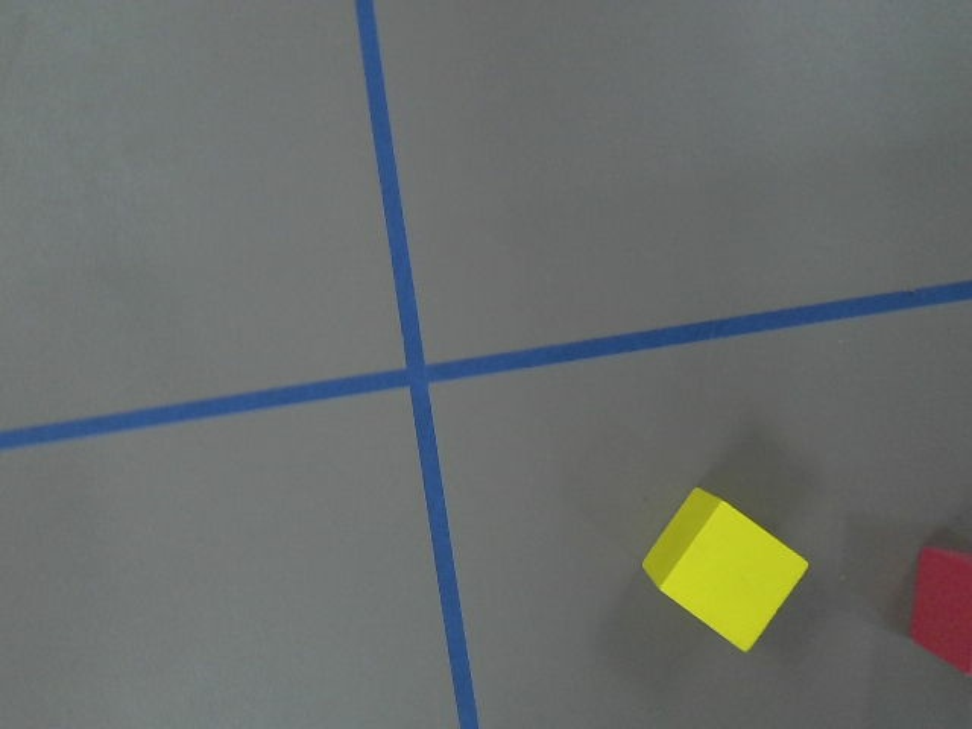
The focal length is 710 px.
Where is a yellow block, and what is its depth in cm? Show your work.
Position in the image: (714, 561)
Edge pixels: (667, 527), (778, 608)
Size in the image = sqrt((778 - 667)^2 + (608 - 527)^2) = 137 px
True size: about 6.3 cm
Depth = focal length * true size / size in the image = 710 * 6.3 / 137 = 32.6 cm
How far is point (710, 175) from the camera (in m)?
0.383
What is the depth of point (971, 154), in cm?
37.9
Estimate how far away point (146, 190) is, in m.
0.391
